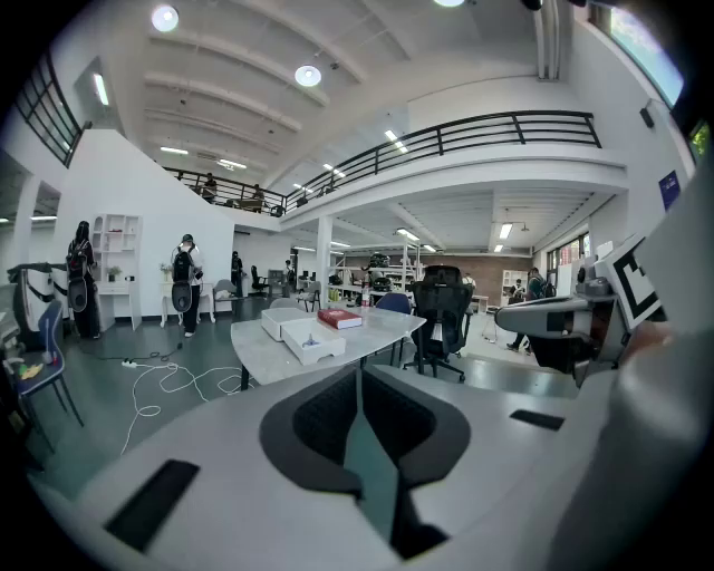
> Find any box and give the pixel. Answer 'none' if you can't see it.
(309,339)
